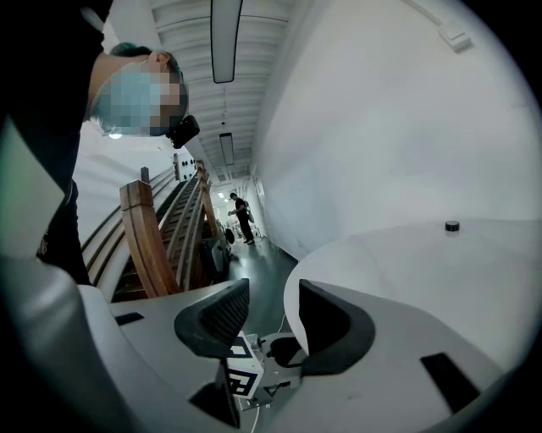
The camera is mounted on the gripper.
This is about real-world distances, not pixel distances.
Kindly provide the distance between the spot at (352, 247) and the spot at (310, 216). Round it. 0.9 m
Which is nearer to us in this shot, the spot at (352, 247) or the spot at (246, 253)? the spot at (352, 247)
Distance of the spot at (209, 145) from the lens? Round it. 2.3 m
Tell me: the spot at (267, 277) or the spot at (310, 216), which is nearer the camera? the spot at (310, 216)
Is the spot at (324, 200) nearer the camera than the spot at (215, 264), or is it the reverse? the spot at (324, 200)
